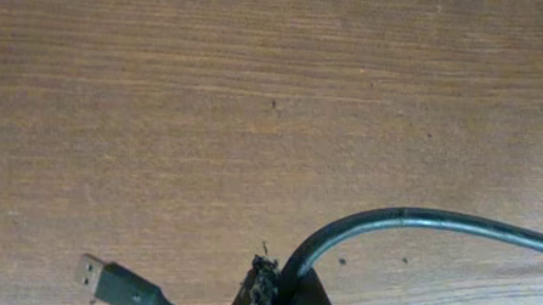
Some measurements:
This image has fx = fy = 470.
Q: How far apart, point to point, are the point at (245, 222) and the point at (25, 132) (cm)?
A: 15.7 centimetres.
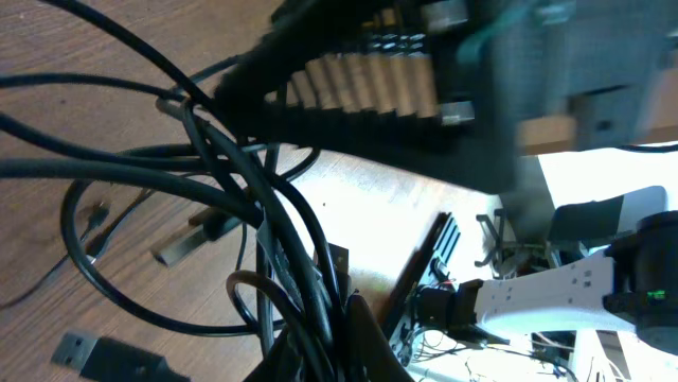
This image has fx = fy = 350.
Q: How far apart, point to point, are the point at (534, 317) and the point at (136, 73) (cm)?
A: 48.0 centimetres.
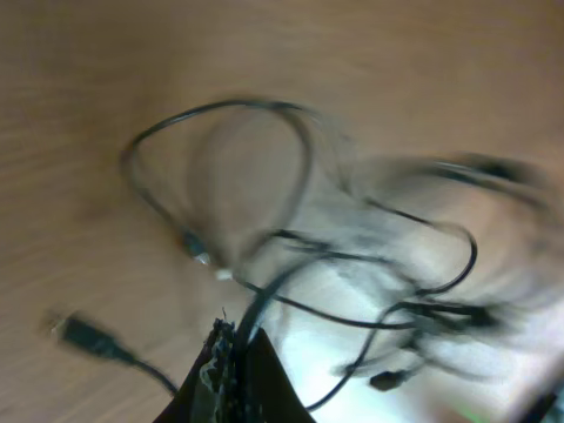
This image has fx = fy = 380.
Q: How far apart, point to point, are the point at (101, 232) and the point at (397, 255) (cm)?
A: 26.8 centimetres.
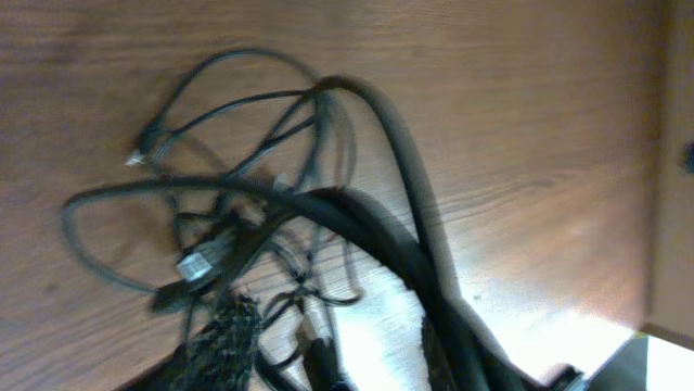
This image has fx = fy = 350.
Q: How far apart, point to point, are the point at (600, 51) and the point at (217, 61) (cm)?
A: 54.0 centimetres.
